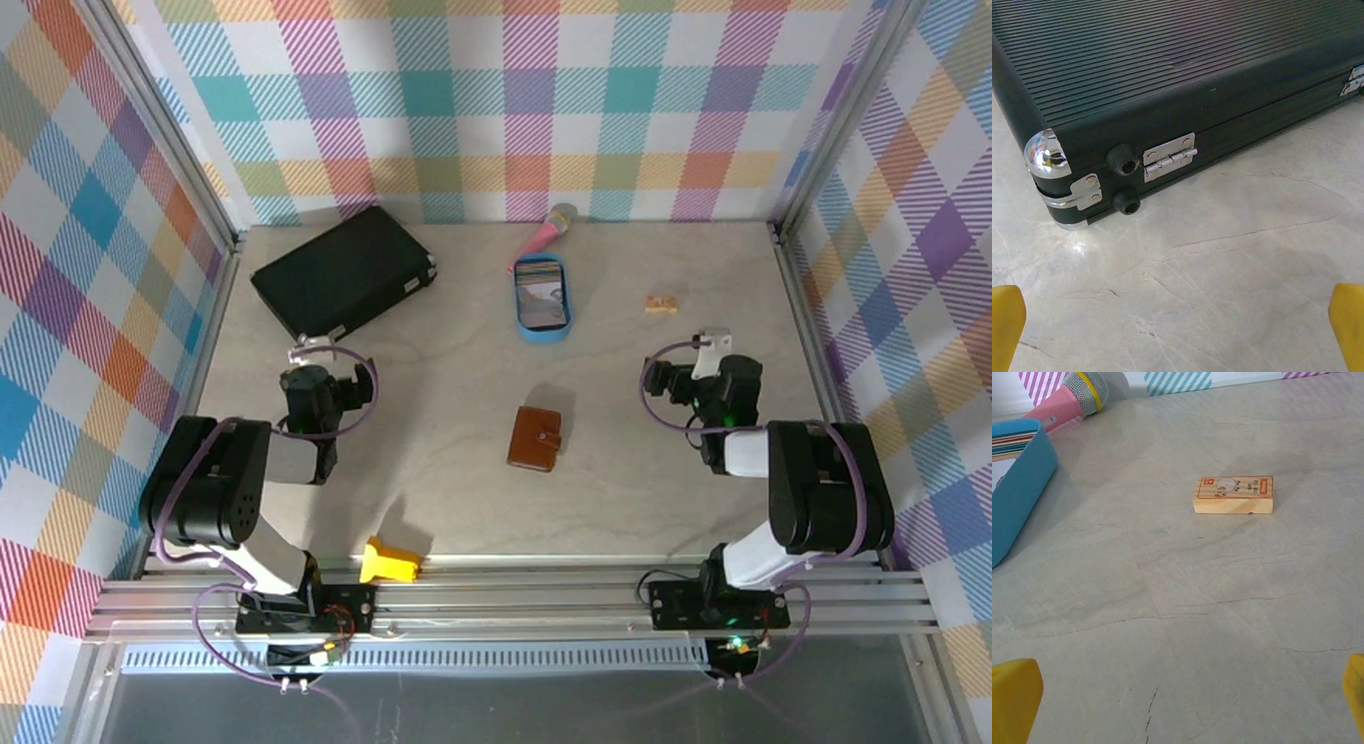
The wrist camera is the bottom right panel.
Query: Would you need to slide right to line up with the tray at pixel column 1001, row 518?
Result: No.
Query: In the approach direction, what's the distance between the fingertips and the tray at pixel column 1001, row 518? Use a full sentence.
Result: Ignoring sideways offset, the tray at pixel column 1001, row 518 is ahead of the fingertips along the approach axis by 0.160 m.
